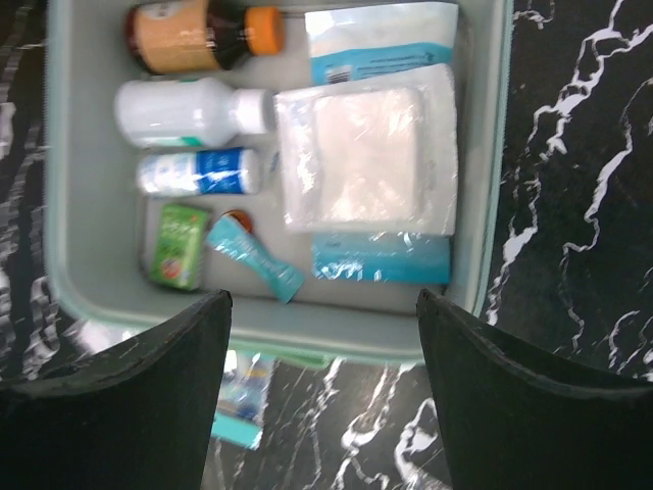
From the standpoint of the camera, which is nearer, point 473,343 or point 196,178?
point 473,343

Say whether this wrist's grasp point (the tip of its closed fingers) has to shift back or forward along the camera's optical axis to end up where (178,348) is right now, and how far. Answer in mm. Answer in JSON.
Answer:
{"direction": "back", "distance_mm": 55}

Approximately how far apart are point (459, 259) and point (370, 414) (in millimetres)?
139

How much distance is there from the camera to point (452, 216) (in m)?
0.243

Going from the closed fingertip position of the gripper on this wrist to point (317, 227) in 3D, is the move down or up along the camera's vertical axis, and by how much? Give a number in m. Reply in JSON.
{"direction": "up", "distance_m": 0.034}

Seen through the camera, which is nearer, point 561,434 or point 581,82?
point 561,434

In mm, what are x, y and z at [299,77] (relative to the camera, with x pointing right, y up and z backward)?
(-22, 119, -276)

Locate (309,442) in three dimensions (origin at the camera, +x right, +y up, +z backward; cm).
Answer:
(-1.6, -15.0, -30.8)

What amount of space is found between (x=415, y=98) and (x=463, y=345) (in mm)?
174

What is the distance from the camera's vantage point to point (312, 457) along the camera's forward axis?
0.309 m

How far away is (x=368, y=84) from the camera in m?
0.242

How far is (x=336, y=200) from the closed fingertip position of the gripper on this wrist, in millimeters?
128

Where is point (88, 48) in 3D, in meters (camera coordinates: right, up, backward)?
(-0.151, 0.125, -0.245)

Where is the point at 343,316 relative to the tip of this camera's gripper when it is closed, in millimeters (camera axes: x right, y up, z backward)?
(10, -26, -117)

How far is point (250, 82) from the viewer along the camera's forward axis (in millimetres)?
283

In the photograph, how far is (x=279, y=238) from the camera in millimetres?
291

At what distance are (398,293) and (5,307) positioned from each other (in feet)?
1.155

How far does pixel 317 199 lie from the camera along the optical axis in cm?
27.1

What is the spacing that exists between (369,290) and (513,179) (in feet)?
0.402

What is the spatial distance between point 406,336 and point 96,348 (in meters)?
0.267

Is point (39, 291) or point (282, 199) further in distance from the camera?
point (39, 291)

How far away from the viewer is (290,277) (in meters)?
0.289

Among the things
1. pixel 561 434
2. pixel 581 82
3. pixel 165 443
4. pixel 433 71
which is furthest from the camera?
pixel 581 82

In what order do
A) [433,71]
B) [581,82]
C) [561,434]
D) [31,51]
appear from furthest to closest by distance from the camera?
[31,51]
[581,82]
[433,71]
[561,434]

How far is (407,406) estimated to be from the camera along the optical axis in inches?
11.46

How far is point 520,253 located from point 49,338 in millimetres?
395

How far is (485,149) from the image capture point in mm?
193
